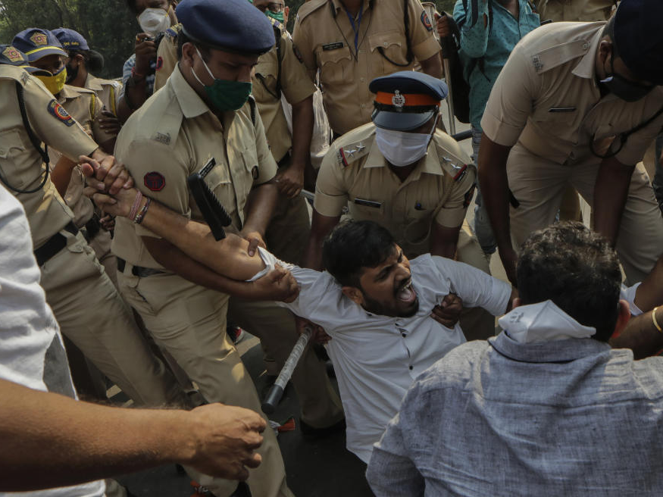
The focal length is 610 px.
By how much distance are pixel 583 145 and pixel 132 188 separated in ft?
6.77

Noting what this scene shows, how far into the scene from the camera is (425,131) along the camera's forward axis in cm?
270

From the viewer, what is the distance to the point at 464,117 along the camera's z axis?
4.40 meters

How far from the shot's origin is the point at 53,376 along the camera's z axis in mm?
1250

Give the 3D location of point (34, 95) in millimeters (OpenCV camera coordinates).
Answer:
(-1275, -655, 2648)

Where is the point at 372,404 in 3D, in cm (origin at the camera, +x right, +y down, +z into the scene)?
(16, 62, 242)

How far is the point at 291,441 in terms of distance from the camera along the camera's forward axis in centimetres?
310

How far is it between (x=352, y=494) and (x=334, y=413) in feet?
1.41

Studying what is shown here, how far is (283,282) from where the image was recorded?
2535 mm

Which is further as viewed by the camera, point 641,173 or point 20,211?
point 641,173

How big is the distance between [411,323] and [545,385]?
3.98ft

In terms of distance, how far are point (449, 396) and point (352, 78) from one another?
275 cm

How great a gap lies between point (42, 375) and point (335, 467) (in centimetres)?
200

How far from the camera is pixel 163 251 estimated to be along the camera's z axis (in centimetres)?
249

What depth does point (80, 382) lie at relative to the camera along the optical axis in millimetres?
3343

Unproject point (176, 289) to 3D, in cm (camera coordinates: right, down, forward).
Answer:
(-66, 17, 262)

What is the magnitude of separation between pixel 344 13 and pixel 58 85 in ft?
5.89

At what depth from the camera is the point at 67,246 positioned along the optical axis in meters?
2.78

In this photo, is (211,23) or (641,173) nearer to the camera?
(211,23)

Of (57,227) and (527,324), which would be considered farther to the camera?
(57,227)

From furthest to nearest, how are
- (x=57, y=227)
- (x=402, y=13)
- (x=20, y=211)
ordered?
(x=402, y=13) > (x=57, y=227) > (x=20, y=211)

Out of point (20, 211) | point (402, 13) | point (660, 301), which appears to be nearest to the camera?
point (20, 211)

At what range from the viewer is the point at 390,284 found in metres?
2.36
